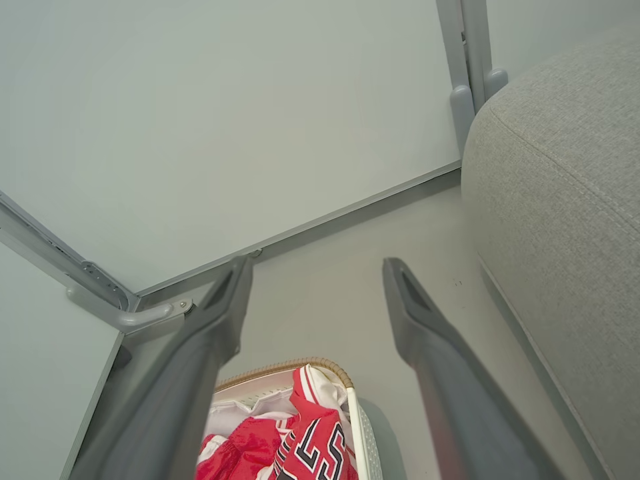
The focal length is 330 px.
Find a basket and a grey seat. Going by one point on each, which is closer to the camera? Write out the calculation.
Basket: pixel (265, 381), depth ≈ 48.3 cm
Grey seat: pixel (597, 162), depth ≈ 24.1 cm
Comparison: 24.1 < 48.3
Closer: grey seat
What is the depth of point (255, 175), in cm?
71.6
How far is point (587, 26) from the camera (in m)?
0.550
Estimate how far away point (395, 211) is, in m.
0.803
